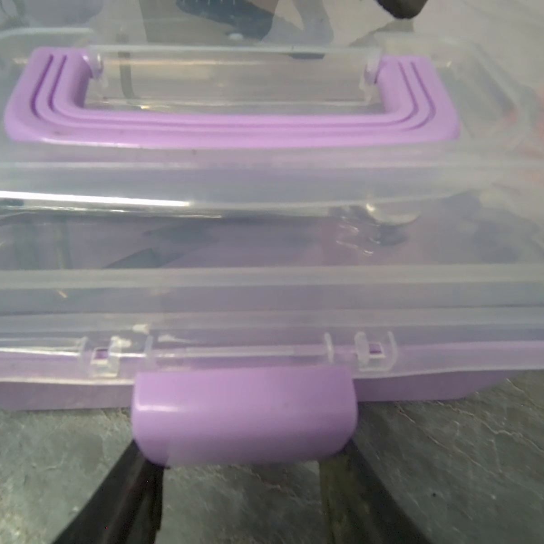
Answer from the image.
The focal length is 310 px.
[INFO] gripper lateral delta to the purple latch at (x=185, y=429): 1.1 centimeters left.
